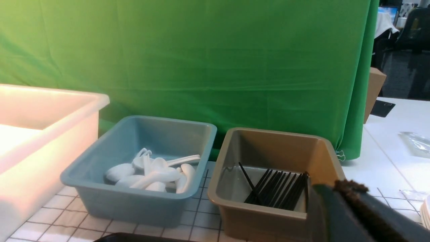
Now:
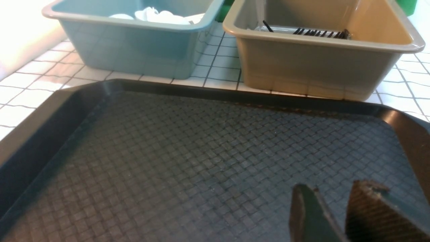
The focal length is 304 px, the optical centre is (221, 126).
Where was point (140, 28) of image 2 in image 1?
[142, 196]
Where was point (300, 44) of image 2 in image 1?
[268, 215]
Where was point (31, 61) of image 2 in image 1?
[41, 208]
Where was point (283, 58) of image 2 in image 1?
[255, 221]
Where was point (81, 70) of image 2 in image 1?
[85, 218]
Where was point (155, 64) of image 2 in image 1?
[150, 217]
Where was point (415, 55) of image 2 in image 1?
hidden
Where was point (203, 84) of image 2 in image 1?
[190, 236]
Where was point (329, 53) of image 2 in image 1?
[290, 221]
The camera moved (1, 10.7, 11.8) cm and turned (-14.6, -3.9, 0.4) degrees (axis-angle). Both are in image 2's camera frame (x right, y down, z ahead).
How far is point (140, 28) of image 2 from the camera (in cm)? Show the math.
Match in image 1: (142, 196)
Lens distortion: small
Corrected for the turn = (142, 196) rotated by (14.6, 3.9, -0.4) degrees = (166, 117)
Disparity in y = 117 - 28 = 89 px
Pixels from centre = 117 - 126 = -9 px
Depth = (focal length * move down - pixels from centre * move ahead) / disparity = (304 * 10.7 - (-9) * 11.8) / 89 = (3252.8 - (-106.2)) / 89 = 3359 / 89 = 37.7 cm
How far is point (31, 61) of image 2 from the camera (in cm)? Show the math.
Match in image 1: (41, 208)
Lens distortion: small
Corrected for the turn = (41, 208) rotated by (14.6, 3.9, -0.4) degrees = (74, 128)
Disparity in y = 128 - 61 = 67 px
Pixels from centre = 128 - 126 = 2 px
Depth = (focal length * move down - pixels from centre * move ahead) / disparity = (304 * 10.7 - 2 * 11.8) / 67 = (3252.8 - 23.6) / 67 = 3229.2 / 67 = 48.2 cm
